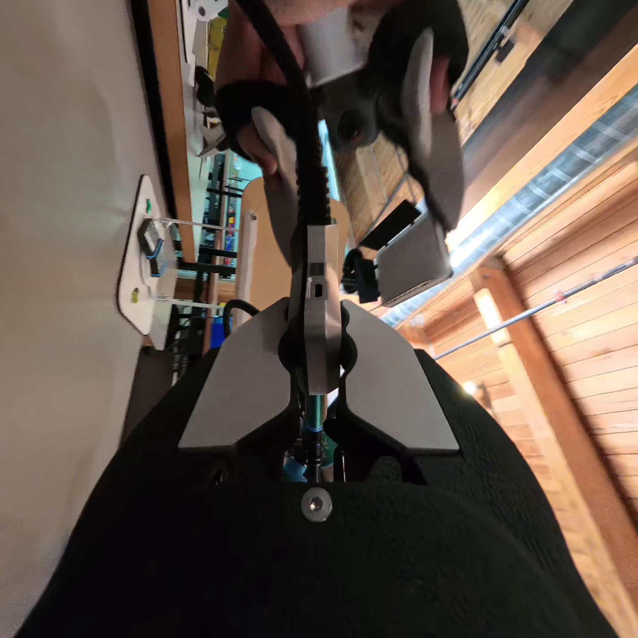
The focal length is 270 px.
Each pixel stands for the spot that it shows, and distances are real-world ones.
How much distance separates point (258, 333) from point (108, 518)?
0.062 m

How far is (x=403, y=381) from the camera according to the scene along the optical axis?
0.081 meters

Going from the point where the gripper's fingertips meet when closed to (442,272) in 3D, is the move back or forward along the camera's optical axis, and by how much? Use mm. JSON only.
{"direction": "forward", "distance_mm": 530}

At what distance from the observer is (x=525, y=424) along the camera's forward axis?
2410 mm

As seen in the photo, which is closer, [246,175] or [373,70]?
[373,70]

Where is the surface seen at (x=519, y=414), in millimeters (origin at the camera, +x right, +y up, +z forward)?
(1836, -878, 2451)

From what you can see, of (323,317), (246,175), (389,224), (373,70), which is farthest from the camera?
(246,175)

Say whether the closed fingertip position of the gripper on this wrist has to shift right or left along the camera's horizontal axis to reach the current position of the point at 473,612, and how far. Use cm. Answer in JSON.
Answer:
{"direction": "right", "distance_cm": 2.3}

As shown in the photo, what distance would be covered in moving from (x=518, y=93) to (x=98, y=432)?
8.310 feet

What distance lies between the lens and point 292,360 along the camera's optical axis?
0.343 feet

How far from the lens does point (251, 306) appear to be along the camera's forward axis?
0.264 meters

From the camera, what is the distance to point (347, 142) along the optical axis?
0.730 feet

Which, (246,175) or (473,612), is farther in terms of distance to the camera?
(246,175)

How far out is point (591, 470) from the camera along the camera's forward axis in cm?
185.0

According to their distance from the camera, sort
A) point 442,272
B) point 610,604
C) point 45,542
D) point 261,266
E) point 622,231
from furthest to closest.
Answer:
1. point 622,231
2. point 610,604
3. point 442,272
4. point 261,266
5. point 45,542

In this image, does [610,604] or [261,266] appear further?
[610,604]

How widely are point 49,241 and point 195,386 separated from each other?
23.0cm

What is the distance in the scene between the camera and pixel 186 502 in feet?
0.166

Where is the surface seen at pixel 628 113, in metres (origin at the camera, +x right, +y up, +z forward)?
(1.529, 1.016, 1.324)

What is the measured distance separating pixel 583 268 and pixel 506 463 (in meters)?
2.882

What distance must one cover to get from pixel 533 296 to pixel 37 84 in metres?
3.075

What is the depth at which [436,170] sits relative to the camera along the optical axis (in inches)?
4.86

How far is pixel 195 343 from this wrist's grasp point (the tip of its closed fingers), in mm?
1825

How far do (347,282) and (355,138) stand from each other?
71.7cm

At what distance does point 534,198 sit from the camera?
1713mm

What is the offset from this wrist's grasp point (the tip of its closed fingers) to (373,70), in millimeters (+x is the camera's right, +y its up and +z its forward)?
(28, 116, -10)

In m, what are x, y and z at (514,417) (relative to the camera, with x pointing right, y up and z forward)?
(1.827, -0.922, 2.497)
